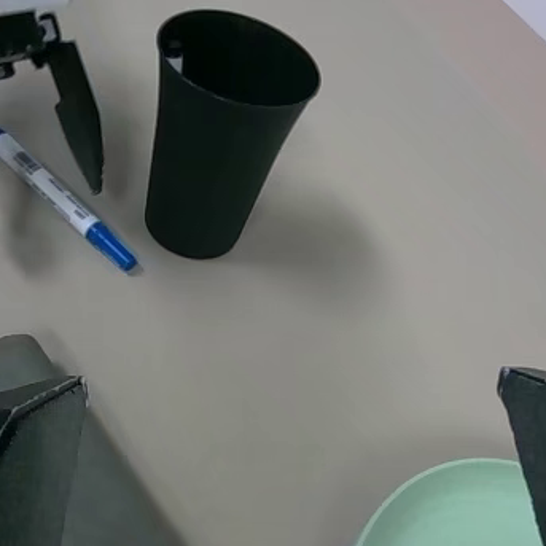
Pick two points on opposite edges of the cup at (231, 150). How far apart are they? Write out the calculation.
Real size: about 12.7 cm
Opposite edges: (225, 254), (241, 14)
Size in the image = sqrt((241 - 225)^2 + (254 - 14)^2) = 241 px
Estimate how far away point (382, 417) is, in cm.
33.2
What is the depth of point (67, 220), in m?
0.35
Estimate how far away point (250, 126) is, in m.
0.29
